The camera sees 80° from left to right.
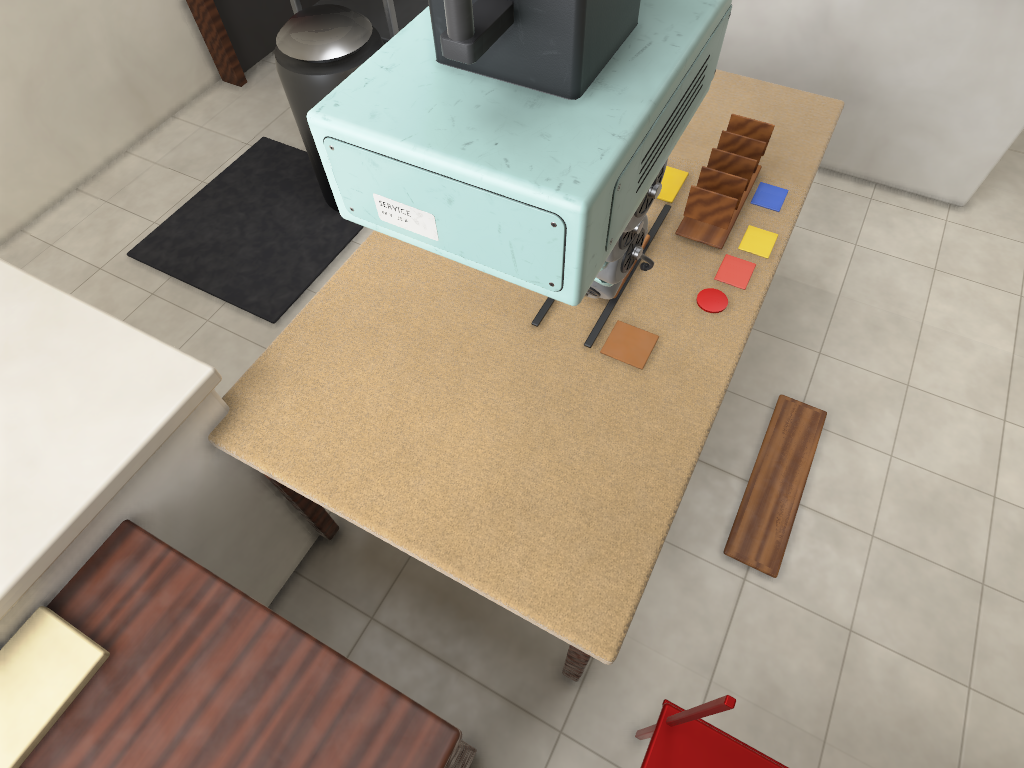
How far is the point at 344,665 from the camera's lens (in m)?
0.990

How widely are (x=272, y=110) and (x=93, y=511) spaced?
8.591 feet

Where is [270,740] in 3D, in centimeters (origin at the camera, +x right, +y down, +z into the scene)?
(-37.3, 55.0, 93.7)

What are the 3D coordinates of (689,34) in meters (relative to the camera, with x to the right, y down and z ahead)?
(0.124, -0.244, 0.423)

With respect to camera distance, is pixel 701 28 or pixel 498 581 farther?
pixel 498 581

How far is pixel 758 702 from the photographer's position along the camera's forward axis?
1.594 metres

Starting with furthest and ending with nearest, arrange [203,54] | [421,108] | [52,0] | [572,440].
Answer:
[203,54]
[52,0]
[572,440]
[421,108]

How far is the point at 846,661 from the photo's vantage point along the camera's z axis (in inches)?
64.52

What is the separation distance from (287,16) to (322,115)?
362.8cm

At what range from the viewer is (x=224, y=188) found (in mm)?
2725

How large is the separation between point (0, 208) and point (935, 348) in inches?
146.71

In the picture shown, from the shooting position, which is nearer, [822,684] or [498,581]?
[498,581]

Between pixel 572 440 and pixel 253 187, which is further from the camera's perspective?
pixel 253 187

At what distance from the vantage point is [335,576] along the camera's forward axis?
5.918ft

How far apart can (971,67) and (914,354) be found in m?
1.035

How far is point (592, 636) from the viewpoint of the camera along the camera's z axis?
102.1cm

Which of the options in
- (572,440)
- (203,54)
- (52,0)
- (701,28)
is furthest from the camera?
(203,54)

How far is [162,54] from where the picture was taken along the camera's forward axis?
2.896 m

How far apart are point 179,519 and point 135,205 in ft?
6.727

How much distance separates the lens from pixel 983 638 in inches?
65.29

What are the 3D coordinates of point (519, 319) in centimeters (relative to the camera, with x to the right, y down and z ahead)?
(1.7, -14.7, 138.5)

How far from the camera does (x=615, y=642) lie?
1015 millimetres

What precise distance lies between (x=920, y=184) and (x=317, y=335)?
2549mm
